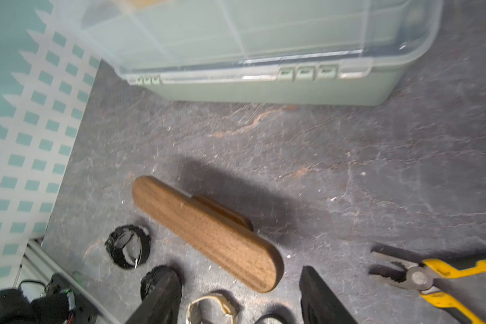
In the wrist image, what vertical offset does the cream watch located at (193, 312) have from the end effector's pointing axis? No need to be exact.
Down by 9 in
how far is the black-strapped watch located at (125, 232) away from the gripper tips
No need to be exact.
~15 in
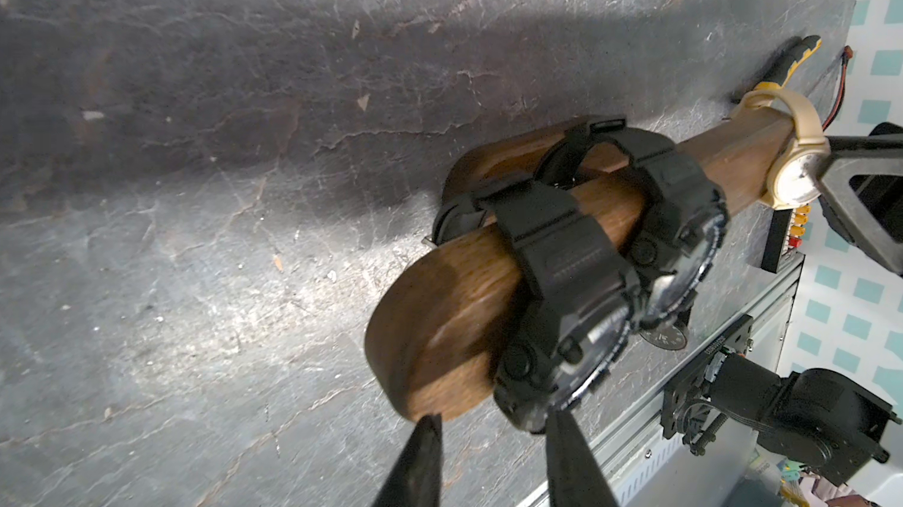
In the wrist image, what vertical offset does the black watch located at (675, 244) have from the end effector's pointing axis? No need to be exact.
Up by 1 in
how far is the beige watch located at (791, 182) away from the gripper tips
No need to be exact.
~9 in
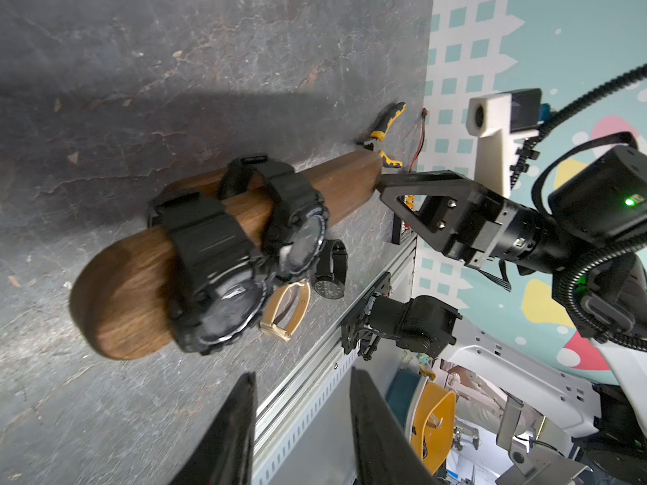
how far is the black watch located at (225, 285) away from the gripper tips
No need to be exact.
~2 in
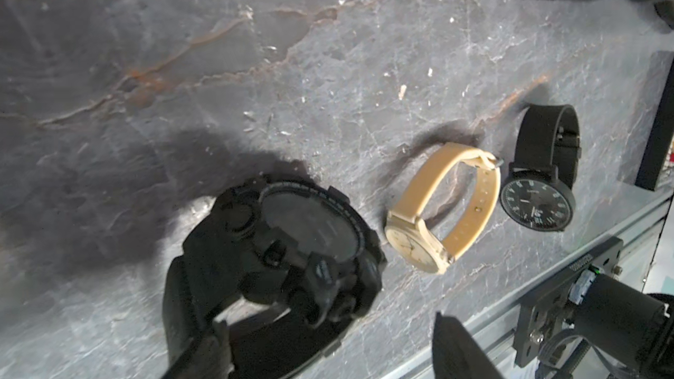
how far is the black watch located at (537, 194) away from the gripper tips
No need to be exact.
~7 in
